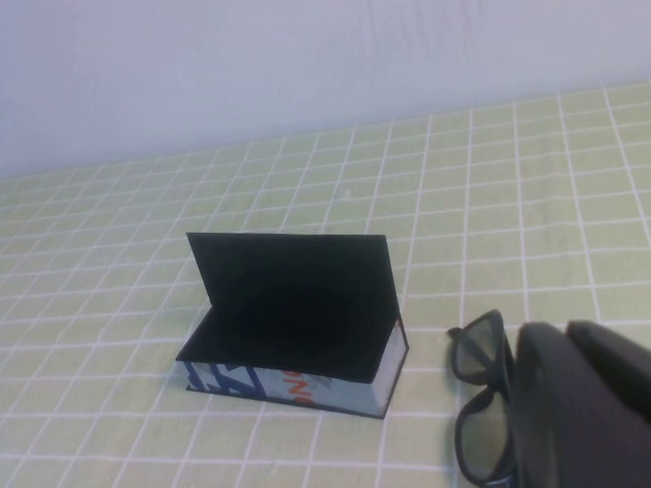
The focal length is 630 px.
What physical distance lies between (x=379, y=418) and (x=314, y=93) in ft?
1.556

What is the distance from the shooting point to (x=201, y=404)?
0.499 metres

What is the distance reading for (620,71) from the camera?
71.5 centimetres

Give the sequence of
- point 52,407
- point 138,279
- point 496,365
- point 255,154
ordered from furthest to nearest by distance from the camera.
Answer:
point 255,154, point 138,279, point 52,407, point 496,365

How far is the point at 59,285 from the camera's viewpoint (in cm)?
72.3

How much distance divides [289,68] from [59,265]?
1.205 feet

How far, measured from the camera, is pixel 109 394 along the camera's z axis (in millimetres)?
553

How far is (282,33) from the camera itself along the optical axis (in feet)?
2.469

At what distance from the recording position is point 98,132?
899mm

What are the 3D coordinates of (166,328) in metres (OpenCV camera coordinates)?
(-0.154, 0.082, 0.607)

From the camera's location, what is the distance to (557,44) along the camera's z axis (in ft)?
2.318

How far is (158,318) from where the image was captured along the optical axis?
62.3 centimetres

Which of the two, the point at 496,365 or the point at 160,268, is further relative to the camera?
the point at 160,268

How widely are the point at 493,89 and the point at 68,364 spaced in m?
0.556

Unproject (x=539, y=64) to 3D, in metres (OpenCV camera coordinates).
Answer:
(0.244, -0.204, 0.725)

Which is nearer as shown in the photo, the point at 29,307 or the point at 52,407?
the point at 52,407

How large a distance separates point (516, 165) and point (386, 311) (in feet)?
0.962

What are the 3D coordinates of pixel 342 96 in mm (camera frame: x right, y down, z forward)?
(21, -185, 792)

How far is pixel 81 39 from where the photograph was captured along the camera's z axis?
807 mm

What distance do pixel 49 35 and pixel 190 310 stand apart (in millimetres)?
440

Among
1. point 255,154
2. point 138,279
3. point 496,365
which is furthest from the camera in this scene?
point 255,154

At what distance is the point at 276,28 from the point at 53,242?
1.284 feet

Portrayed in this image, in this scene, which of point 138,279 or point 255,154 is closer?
point 138,279
